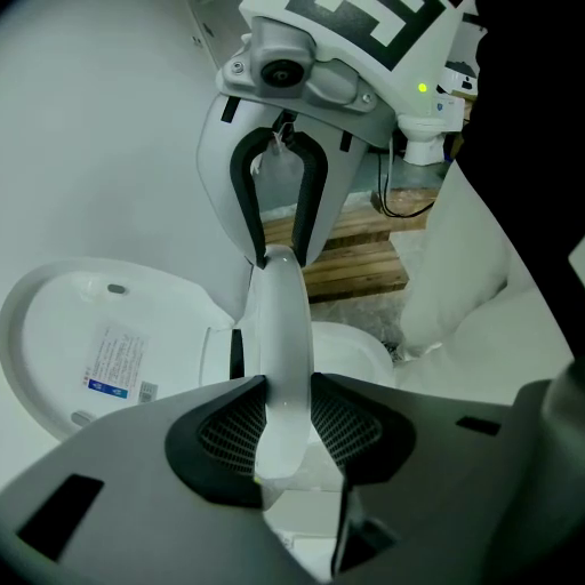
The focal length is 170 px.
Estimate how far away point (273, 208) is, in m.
1.299
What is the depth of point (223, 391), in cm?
7.3
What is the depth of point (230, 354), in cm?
48.9
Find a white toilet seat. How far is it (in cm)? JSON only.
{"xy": [285, 333], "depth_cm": 10.1}
